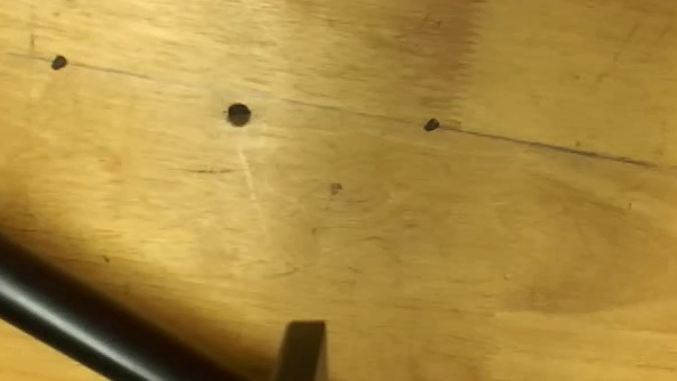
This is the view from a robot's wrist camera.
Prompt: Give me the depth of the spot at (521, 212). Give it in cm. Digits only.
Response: 35.2

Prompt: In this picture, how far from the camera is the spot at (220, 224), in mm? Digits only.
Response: 352

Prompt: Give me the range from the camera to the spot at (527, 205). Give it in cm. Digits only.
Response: 35.1

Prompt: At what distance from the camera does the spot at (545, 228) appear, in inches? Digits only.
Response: 13.9

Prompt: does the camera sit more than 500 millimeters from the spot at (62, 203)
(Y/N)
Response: N

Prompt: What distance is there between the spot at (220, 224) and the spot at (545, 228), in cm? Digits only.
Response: 13.8

